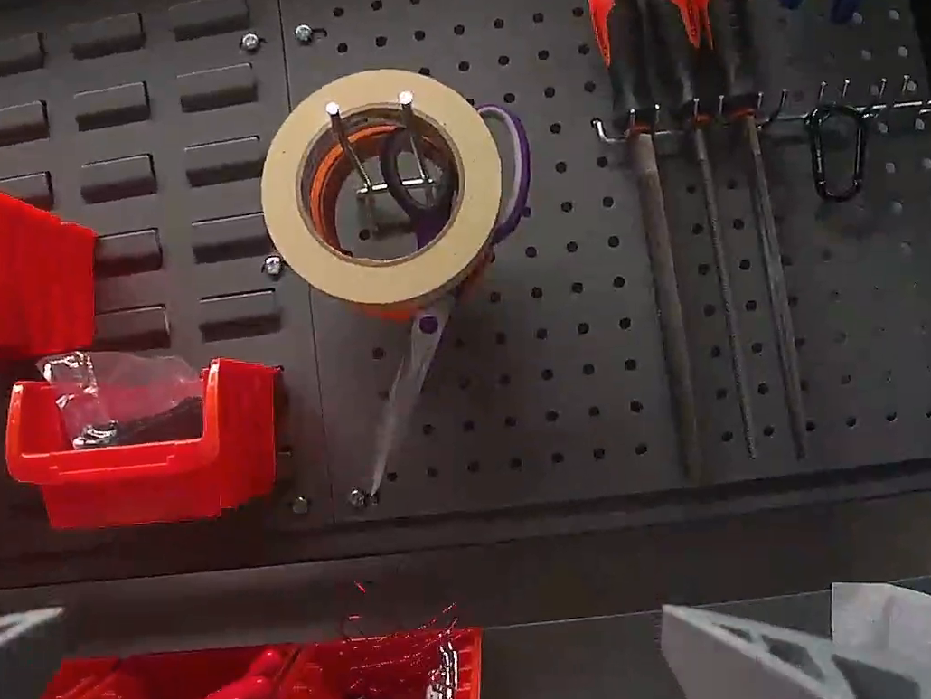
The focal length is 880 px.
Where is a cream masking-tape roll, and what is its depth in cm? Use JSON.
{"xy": [303, 158], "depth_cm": 42.4}
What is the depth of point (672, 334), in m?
0.52
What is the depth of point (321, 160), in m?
0.44
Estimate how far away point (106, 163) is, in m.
0.58
